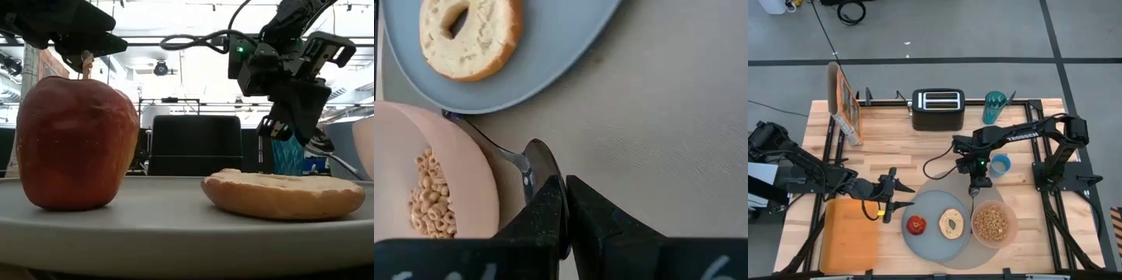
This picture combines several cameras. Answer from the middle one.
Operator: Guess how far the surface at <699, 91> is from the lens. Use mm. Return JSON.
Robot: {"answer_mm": 138}
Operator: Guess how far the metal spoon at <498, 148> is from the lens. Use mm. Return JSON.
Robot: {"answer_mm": 200}
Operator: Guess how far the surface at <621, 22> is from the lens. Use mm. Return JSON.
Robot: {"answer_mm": 153}
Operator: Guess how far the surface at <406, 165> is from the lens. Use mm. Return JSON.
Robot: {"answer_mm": 238}
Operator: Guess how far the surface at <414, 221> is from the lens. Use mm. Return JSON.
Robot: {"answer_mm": 215}
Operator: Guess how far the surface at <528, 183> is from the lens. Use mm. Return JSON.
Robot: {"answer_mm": 135}
